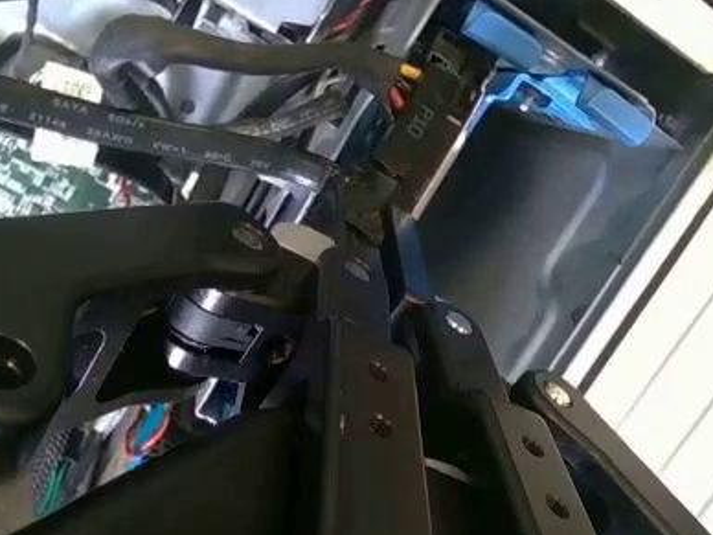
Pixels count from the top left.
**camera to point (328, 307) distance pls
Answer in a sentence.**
Point (328, 307) is at a depth of 10.7 centimeters.

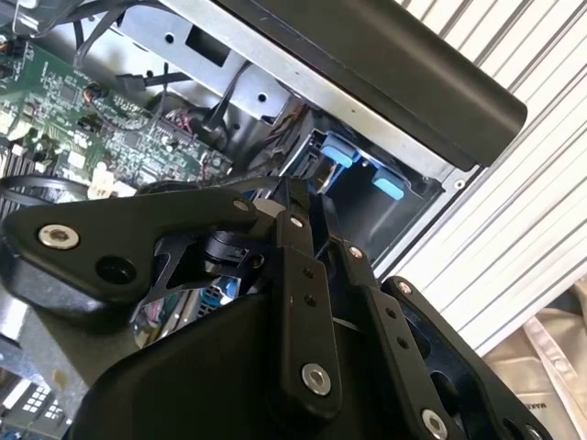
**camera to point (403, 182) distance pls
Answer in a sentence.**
Point (403, 182) is at a depth of 18.2 centimeters.

